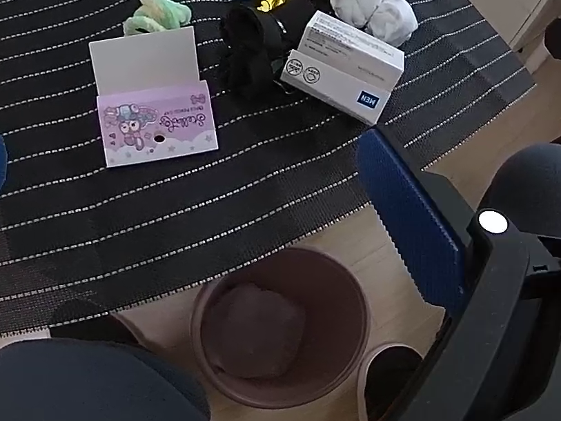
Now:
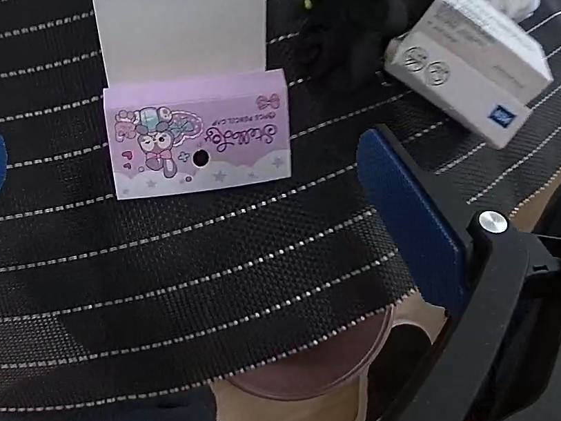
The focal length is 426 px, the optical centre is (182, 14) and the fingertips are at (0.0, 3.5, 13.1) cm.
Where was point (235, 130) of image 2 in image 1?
[178, 117]
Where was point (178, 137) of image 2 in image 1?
[143, 123]
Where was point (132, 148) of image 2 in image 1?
[115, 131]
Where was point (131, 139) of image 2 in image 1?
[114, 126]
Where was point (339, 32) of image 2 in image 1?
[239, 55]
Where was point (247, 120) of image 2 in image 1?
[185, 111]
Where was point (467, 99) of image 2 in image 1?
[338, 91]
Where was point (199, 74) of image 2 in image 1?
[155, 85]
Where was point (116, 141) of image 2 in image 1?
[105, 127]
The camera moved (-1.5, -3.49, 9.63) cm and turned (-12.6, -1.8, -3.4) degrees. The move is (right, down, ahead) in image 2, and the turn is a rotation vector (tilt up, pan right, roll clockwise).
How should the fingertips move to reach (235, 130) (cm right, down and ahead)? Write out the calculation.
In image 1: (178, 117)
Lens distortion: small
Without the rotation = (178, 117) rotated by (12.6, 1.8, 3.4) degrees = (188, 21)
Parallax in y = 21 - 130 = -109 px
Pixels from centre = 21 - 14 = 7 px
Depth = (focal length × move down - pixels from centre × move ahead) / parallax = (426 × (-3.49) - 7 × 9.63) / (-109) = (-1486.74 - 67.41) / (-109) = -1554.15 / (-109) = 14.3 cm
Right of the camera ≈ 1.9 cm
Down from the camera ≈ 4.0 cm
From the fingertips = (right, down, depth) - fingertips = (1.9, 4.0, 14.3) - (0.0, 3.5, 13.1) = (1.9, 0.5, 1.2) cm
If I closed now, would that point be between the fingertips? maybe
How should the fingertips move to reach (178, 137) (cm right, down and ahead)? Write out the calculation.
In image 1: (143, 123)
Lens distortion: small
Without the rotation = (143, 123) rotated by (12.6, 1.8, 3.4) degrees = (154, 25)
Parallax in y = 25 - 137 = -112 px
Pixels from centre = 25 - 14 = 11 px
Depth = (focal length × move down - pixels from centre × move ahead) / parallax = (426 × (-3.49) - 11 × 9.63) / (-112) = (-1486.74 - 105.93) / (-112) = -1592.67 / (-112) = 14.2 cm
Right of the camera = (x - centre x) × depth / focal length = (178 - 182) × 14.2 / 426 = -0.1 cm
Down from the camera = (y - centre y) × depth / focal length = (137 - 14) × 14.2 / 426 = 4.1 cm
From the fingertips = (right, down, depth) - fingertips = (-0.1, 4.1, 14.2) - (0.0, 3.5, 13.1) = (-0.1, 0.6, 1.1) cm
If I closed now, would that point be between the fingertips? maybe
